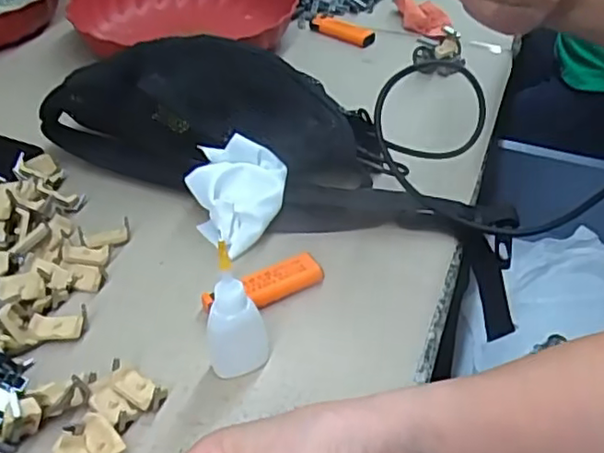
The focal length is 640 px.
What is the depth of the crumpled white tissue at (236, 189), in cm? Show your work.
Opposite edges: (265, 147), (200, 233)
Physical size ≈ 8.0 cm
Size in pixels = √((265 - 200)² + (233 - 147)²) = 108 px
Depth = focal length × physical size / size in pixels = 640 × 8.0 / 108 = 47.4 cm
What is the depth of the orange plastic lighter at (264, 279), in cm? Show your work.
Opposite edges: (206, 311), (320, 265)
Physical size ≈ 8.2 cm
Size in pixels = √((320 - 206)² + (311 - 265)²) = 123 px
Depth = focal length × physical size / size in pixels = 640 × 8.2 / 123 = 42.7 cm
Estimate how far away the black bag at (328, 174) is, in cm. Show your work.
Opposite edges: (41, 102), (508, 308)
Physical size ≈ 40.9 cm
Size in pixels = √((508 - 41)² + (308 - 102)²) = 510 px
Depth = focal length × physical size / size in pixels = 640 × 40.9 / 510 = 51.3 cm
